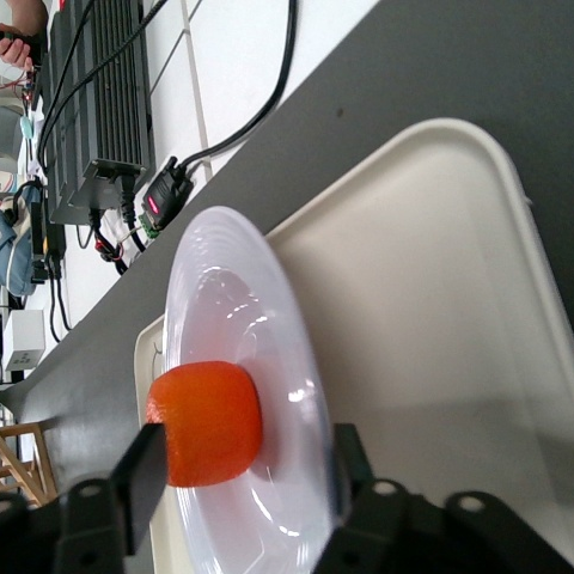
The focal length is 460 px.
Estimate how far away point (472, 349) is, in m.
0.167
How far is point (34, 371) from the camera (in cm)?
104.7
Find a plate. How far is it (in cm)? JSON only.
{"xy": [263, 520], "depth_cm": 24.0}
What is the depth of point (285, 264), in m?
0.261
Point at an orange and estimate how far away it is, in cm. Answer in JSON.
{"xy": [206, 403], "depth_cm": 21.8}
